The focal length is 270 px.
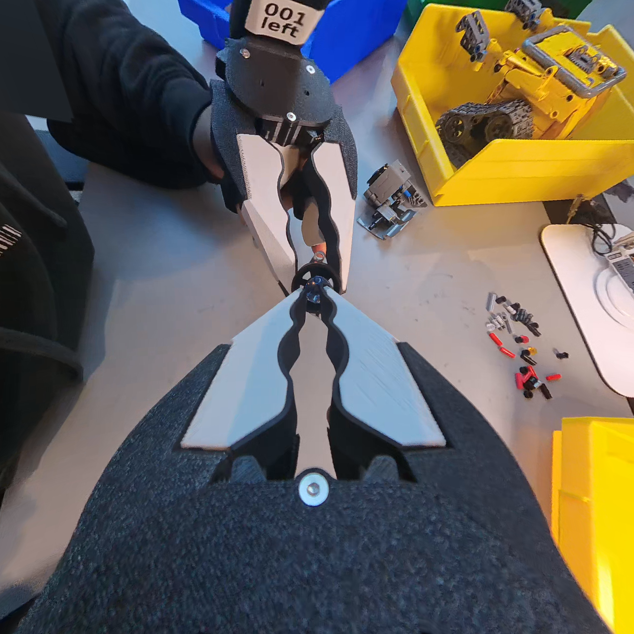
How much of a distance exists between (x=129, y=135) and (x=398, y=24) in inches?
20.31

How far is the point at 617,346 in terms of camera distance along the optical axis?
313 mm

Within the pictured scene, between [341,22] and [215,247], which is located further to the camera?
[341,22]

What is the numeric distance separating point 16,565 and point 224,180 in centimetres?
29.8

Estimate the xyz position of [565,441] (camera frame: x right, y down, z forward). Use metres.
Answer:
(0.221, 0.111, 0.236)

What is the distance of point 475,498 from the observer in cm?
5.4

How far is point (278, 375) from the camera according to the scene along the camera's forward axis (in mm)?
82

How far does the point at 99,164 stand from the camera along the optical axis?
0.960 feet

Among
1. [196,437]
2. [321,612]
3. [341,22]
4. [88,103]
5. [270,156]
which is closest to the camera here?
[321,612]

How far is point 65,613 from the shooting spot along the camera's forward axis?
0.129 feet

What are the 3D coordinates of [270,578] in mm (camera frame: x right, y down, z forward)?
(-7, 40, 41)

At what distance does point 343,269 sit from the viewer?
17.5cm

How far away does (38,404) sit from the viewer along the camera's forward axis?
198mm

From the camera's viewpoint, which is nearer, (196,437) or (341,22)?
(196,437)

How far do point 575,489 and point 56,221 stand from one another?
462 mm

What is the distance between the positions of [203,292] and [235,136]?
0.150m

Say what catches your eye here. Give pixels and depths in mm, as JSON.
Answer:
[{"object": "grey sub-assembly", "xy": [391, 202], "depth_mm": 328}, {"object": "blue pin", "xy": [314, 287], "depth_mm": 150}, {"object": "yellow bin", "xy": [514, 171], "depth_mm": 298}]

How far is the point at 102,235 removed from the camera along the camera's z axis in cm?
26.8
